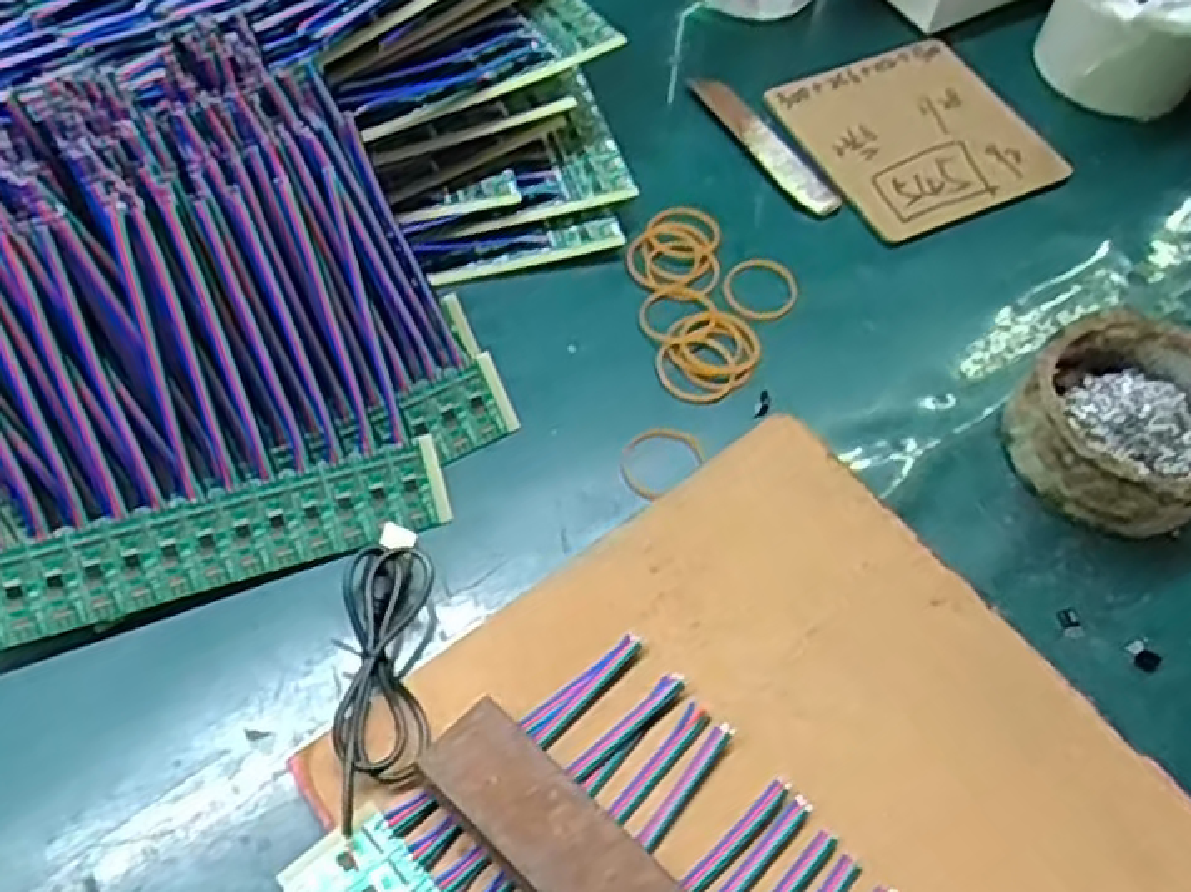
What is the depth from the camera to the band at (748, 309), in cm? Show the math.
Opposite edges: (721, 291), (799, 291)
Real size across the line of sight: about 3.4 cm
Size in pixels = 799 - 721 = 78 px
Focal length: about 1040 px
Distance from the camera = focal length * real size / size in pixels = 1040 * 3.4 / 78 = 45.3 cm
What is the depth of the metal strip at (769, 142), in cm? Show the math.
Opposite edges: (694, 78), (830, 214)
Real size across the line of sight: about 9.4 cm
Size in pixels = sqrt((830 - 694)^2 + (214 - 78)^2) = 192 px
Distance from the camera = focal length * real size / size in pixels = 1040 * 9.4 / 192 = 50.9 cm
